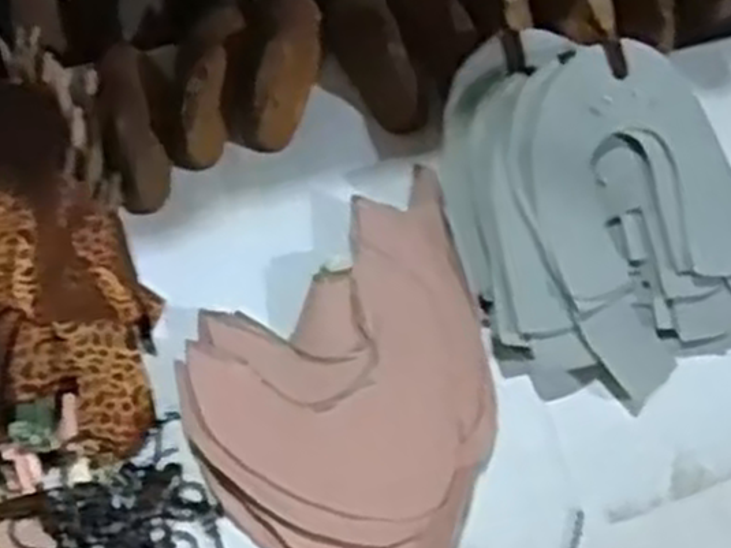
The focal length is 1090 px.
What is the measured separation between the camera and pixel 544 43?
0.734 m

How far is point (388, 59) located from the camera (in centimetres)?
78.1

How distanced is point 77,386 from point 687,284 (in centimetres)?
39.5

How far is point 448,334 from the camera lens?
2.317ft

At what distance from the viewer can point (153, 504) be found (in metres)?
0.672

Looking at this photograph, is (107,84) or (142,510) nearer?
(142,510)

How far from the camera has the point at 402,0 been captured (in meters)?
0.847

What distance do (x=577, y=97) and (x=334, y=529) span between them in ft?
1.046

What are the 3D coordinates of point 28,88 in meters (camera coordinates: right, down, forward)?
(-0.251, -0.138, 0.803)

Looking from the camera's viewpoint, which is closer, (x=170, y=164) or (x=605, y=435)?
(x=605, y=435)

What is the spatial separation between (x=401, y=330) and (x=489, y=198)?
0.347 feet

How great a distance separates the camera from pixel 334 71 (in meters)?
0.820

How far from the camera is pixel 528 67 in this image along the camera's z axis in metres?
0.731

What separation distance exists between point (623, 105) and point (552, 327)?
15.3 centimetres

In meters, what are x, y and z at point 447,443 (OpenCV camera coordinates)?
(0.051, 0.106, 0.682)

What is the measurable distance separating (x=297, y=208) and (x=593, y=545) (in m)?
0.306

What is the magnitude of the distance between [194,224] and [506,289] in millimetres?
229

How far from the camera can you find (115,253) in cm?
69.7

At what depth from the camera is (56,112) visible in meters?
0.773

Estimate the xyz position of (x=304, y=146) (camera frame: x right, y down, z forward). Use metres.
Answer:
(-0.045, -0.094, 0.799)

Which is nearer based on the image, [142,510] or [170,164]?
[142,510]
